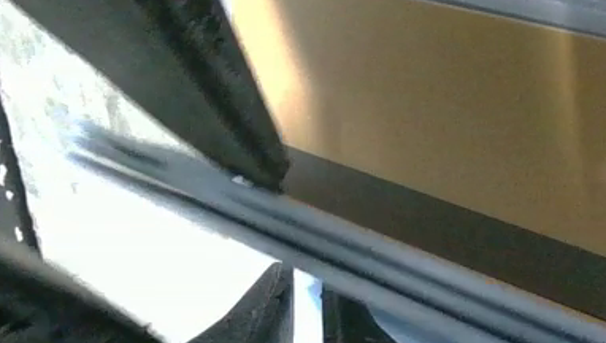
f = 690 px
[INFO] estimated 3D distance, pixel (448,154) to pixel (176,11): 7 centimetres
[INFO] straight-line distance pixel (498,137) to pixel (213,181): 6 centimetres
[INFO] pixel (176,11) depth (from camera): 7 centimetres
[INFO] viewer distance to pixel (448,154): 13 centimetres
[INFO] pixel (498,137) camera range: 12 centimetres
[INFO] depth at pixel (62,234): 22 centimetres
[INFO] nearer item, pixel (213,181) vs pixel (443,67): pixel (443,67)
